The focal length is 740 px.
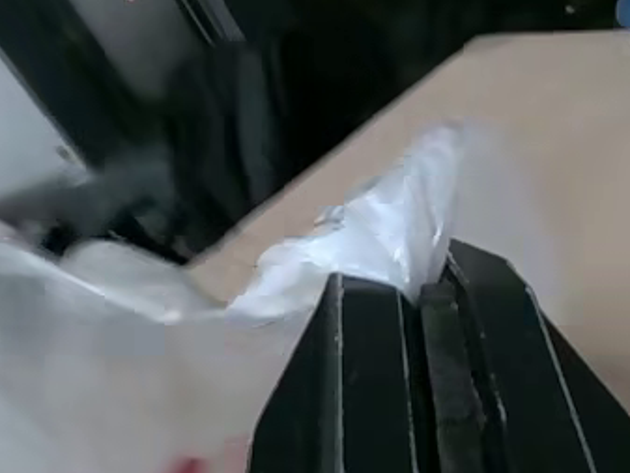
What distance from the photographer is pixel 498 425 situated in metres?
0.062

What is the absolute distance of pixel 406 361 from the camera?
69 millimetres

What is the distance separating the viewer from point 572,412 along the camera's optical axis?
2.52 inches

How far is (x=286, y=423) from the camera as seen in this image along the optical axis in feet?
0.212

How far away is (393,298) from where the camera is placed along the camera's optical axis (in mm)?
77

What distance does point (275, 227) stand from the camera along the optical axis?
777 millimetres

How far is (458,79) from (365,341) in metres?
0.780

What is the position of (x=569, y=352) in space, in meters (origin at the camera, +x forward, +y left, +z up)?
(0.070, -0.024, -0.011)

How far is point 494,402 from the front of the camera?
0.210 feet

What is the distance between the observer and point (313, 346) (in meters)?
0.072

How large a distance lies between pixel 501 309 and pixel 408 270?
0.013 m

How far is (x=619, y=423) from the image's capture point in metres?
0.064

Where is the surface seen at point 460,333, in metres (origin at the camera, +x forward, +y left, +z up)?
(0.074, -0.015, -0.010)

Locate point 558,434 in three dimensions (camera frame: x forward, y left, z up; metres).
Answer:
(0.062, -0.020, -0.017)
